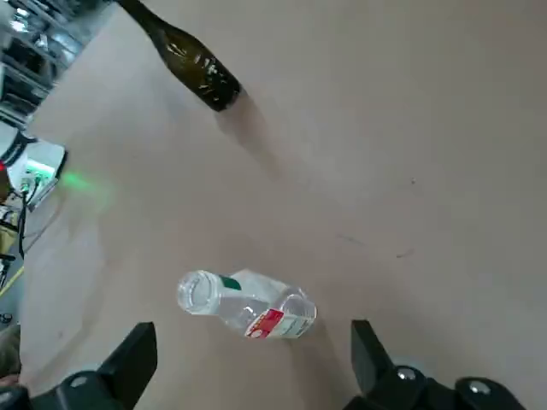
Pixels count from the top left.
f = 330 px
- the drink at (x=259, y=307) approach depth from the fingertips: 16.1 cm
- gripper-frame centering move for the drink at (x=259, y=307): 0.7 cm left; 6.3 cm down
